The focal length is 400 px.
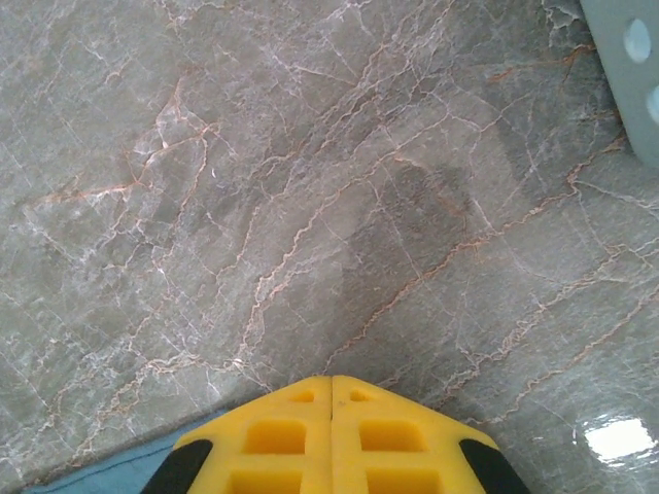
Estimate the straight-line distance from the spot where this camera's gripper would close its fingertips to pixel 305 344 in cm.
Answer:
4.1

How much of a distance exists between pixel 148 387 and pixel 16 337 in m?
0.060

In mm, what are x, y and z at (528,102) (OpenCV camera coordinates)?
(55, -40, 112)

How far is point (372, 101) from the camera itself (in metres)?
0.121

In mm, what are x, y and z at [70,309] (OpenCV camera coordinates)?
(-100, 25, 151)

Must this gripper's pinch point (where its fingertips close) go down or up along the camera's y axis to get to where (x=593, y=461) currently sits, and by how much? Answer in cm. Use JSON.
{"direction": "down", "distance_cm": 3.0}

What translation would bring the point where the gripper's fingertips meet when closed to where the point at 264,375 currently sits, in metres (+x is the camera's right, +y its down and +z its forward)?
(-0.024, 0.010, 0.044)

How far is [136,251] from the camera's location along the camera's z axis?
14.3 cm

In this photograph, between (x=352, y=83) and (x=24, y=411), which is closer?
(x=352, y=83)

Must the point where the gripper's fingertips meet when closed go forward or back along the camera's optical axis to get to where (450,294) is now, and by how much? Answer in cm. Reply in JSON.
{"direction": "forward", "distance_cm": 2.9}

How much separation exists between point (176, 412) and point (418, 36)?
0.493ft

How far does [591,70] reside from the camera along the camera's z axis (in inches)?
4.27

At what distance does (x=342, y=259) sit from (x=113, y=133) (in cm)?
9.2

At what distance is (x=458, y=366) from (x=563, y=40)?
0.098m

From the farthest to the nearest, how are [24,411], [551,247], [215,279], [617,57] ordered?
[24,411] > [215,279] > [551,247] > [617,57]

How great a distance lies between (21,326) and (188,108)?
110mm

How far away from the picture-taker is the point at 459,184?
119mm

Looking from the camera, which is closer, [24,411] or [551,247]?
[551,247]

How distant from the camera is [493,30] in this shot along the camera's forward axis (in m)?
0.112

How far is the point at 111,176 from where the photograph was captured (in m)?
0.142

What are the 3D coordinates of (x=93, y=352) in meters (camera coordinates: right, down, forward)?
(-0.091, 0.041, 0.151)

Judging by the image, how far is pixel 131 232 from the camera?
142 mm

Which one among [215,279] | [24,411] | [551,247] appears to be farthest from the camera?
[24,411]

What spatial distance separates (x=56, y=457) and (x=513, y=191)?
19.7 cm

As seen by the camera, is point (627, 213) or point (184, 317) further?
point (184, 317)

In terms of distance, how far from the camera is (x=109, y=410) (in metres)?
0.152

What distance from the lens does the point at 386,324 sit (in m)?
0.127
